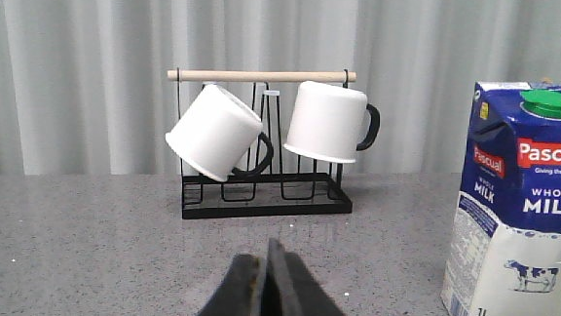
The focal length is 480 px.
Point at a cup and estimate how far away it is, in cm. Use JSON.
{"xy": [217, 130], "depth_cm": 54.9}
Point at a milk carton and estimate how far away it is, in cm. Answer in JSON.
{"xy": [507, 264], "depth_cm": 35.7}
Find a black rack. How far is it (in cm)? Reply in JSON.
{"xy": [281, 191], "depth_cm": 68.5}
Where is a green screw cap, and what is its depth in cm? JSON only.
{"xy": [550, 103], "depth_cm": 33.3}
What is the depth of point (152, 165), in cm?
79.1
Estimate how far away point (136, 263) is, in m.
0.502
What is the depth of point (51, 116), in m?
0.740
